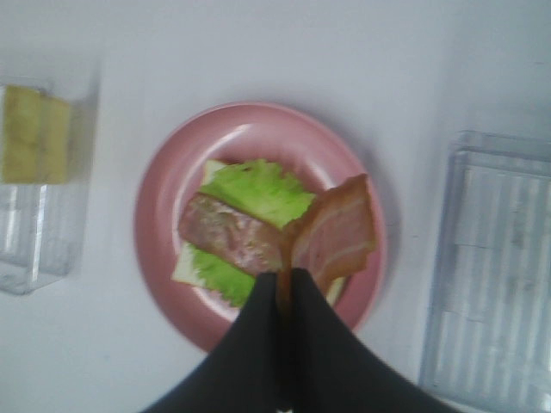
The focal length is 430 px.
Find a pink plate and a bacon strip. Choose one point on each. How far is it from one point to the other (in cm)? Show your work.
Pink plate: pixel (234, 132), depth ≈ 35.5 cm
Bacon strip: pixel (242, 240), depth ≈ 33.0 cm
Offset across the image ≈ 8.6 cm
Depth offset = 35.5 - 33.0 = 2.5 cm
Straight-line distance = sqrt(offset across the image^2 + depth offset^2) = sqrt(8.6^2 + 2.5^2) = 9.0 cm
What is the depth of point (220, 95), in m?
0.371
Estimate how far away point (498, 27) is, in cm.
30.9
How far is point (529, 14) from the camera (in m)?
0.303
